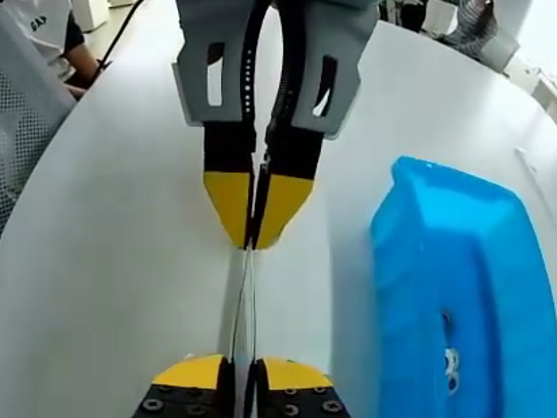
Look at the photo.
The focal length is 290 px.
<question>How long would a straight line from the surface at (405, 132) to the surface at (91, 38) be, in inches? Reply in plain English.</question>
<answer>The actual distance between the surface at (405, 132) and the surface at (91, 38) is close to 122.7 in.</answer>
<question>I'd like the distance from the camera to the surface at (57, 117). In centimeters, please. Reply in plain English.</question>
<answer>The surface at (57, 117) lies at roughly 20.7 cm from the camera.</answer>
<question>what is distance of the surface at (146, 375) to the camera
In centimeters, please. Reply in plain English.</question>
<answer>The surface at (146, 375) lies at roughly 10.8 cm from the camera.</answer>
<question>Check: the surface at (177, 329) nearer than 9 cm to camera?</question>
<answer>Nope</answer>
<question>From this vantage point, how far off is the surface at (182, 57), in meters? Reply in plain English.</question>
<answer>The camera sees the surface at (182, 57) at a depth of 0.098 m.</answer>
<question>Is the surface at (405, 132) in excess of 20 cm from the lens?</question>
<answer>Yep</answer>
